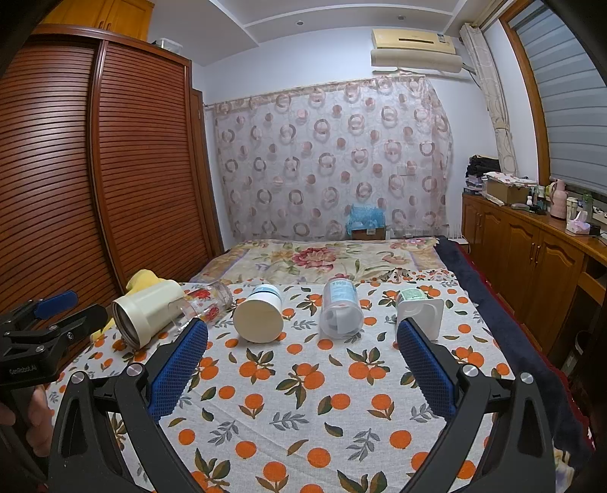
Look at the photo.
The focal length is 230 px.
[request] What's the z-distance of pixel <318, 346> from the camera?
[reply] 30.0cm
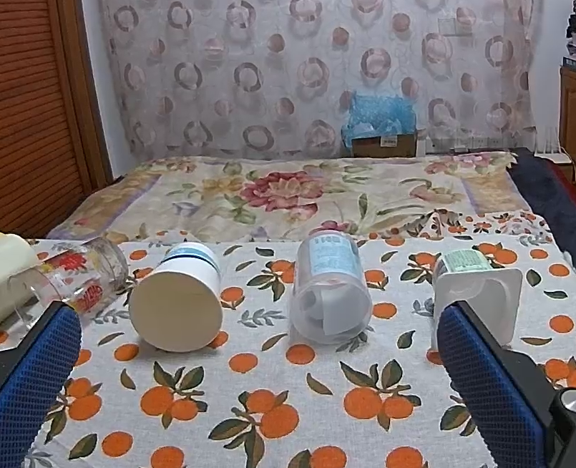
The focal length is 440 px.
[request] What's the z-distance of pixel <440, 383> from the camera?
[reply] 27.2cm
